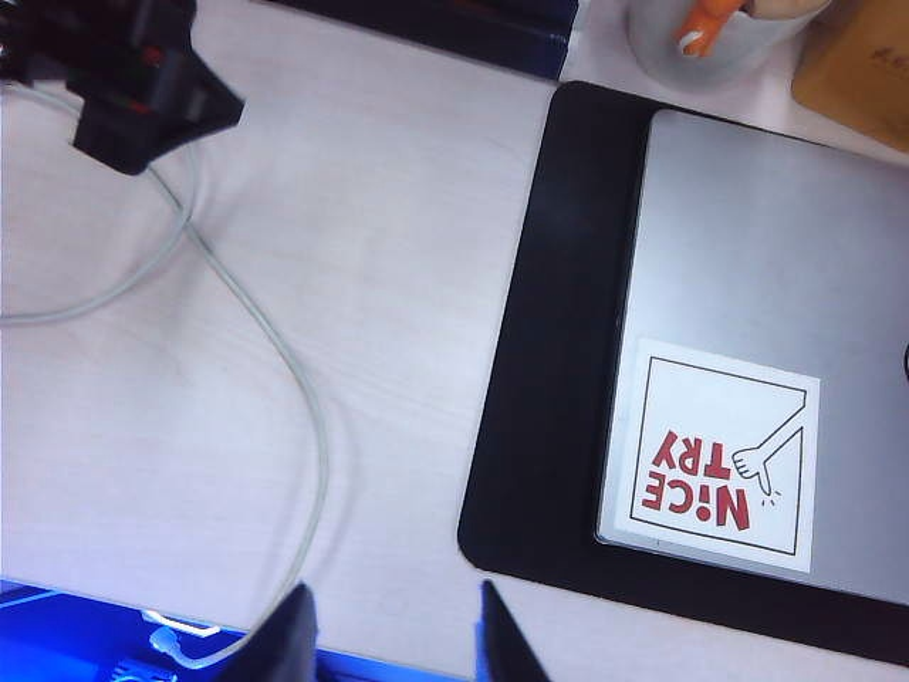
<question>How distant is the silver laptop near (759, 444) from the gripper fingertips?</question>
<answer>25.7 centimeters</answer>
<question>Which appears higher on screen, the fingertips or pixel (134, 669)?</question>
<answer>the fingertips</answer>
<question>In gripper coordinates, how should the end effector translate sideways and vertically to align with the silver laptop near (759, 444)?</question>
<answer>right: 14.5 centimeters; down: 12.0 centimeters</answer>
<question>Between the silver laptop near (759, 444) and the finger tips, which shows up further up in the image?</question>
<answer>the silver laptop near (759, 444)</answer>
